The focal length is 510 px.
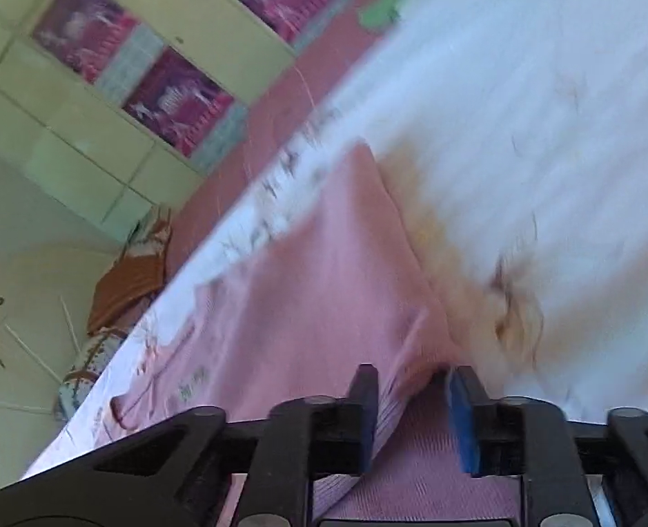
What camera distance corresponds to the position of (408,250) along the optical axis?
26.6 centimetres

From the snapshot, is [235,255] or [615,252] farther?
[235,255]

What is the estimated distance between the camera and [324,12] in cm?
225.4

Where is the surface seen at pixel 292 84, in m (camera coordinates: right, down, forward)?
(-0.119, -0.601, 1.681)

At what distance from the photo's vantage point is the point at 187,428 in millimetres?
87

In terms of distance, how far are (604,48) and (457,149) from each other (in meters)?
0.106

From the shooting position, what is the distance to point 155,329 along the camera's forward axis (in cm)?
54.9

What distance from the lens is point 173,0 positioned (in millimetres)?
2109

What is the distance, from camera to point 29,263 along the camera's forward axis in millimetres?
1948

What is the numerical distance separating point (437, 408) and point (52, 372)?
5.929 feet

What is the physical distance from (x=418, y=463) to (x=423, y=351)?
0.048 meters

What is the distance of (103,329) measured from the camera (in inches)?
66.59

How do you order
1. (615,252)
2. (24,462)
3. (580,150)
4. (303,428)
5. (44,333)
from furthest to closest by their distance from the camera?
1. (44,333)
2. (24,462)
3. (580,150)
4. (615,252)
5. (303,428)

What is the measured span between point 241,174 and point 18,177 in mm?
1440

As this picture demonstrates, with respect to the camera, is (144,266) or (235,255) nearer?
(235,255)

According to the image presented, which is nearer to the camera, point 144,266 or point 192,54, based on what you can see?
point 144,266

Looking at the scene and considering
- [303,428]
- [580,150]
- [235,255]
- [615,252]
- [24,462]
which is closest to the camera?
[303,428]

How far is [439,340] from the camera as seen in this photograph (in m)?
0.205

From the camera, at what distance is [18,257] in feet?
6.305

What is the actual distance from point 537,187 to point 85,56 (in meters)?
2.491

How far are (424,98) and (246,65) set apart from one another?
2.192 m

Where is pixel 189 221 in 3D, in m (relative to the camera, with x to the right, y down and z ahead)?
(-0.527, -0.160, 1.961)

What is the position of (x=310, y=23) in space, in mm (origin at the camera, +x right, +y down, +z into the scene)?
(-100, -1132, 2272)
